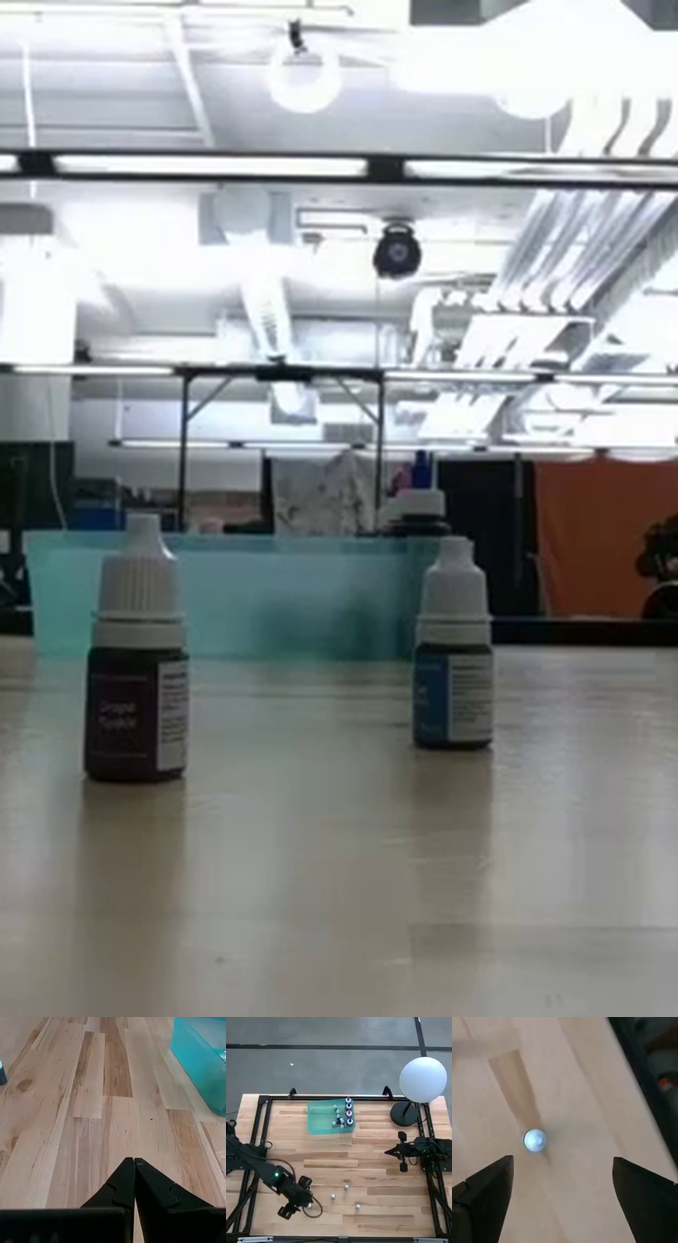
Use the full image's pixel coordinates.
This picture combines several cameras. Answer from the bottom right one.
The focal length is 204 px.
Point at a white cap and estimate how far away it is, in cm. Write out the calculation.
Location: (535, 1140)
Edge pixels: (523, 1140), (547, 1140)
Size in the image = 547 - 523 = 24 px
Physical size ≈ 1.9 cm
Depth = focal length * physical size / size in the image = 204 * 1.9 / 24 = 16.1 cm
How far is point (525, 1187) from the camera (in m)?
0.192
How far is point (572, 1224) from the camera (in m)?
0.197
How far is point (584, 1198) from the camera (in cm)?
20.1
